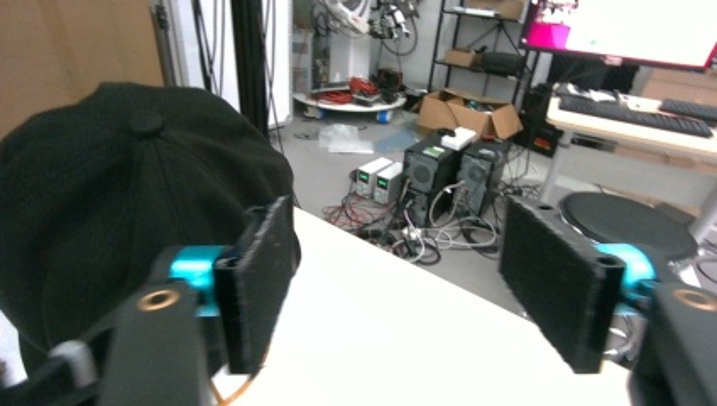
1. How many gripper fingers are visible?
There are two gripper fingers visible.
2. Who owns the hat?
The photo doesn't show who owns the hat, so I can't tell.
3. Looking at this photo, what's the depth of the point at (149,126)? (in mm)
218 mm
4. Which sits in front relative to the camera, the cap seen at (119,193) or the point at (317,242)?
the cap seen at (119,193)
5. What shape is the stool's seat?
Round and flat.
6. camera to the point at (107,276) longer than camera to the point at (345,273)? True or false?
false
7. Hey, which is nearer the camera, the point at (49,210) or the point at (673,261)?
the point at (49,210)
